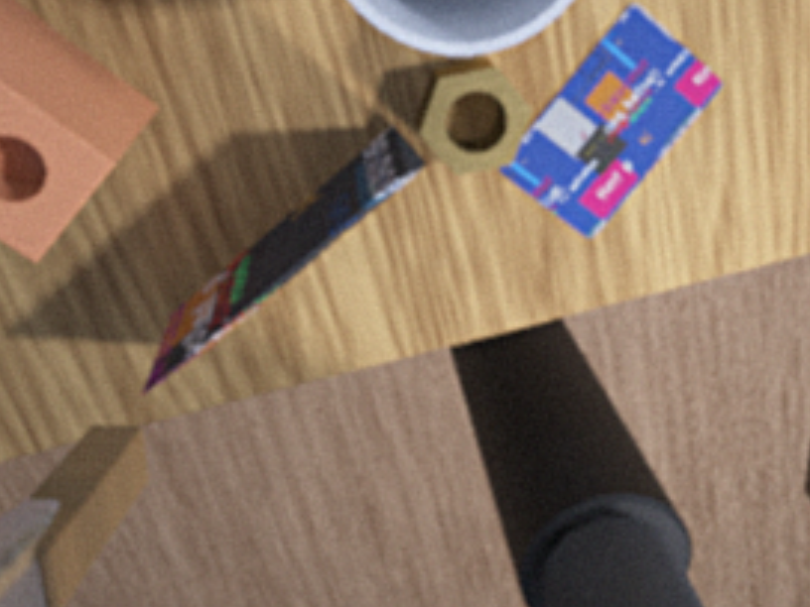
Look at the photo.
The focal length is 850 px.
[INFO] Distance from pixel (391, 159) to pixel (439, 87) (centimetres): 3.5
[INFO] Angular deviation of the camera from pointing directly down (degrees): 26
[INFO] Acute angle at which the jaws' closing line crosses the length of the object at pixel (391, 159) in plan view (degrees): 39
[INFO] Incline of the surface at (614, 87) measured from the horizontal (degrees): 0
